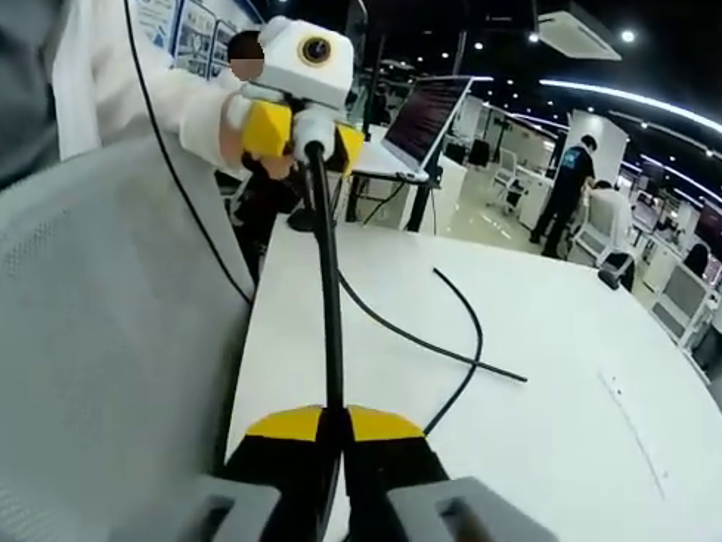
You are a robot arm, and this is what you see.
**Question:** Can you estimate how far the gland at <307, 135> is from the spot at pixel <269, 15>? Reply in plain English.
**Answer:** 5135 mm or so.

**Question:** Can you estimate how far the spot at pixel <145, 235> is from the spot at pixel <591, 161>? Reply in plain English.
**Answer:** 3701 mm or so.

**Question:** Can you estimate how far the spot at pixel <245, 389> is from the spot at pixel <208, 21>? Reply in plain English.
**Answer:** 3431 mm or so.

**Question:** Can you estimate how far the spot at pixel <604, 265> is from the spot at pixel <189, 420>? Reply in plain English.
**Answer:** 2789 mm or so.

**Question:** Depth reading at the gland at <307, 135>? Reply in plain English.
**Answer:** About 128 mm.

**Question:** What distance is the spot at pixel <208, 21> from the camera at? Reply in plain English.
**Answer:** 2061 mm or so.

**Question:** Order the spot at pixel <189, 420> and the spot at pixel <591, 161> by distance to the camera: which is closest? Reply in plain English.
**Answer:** The spot at pixel <189, 420> is nearer.

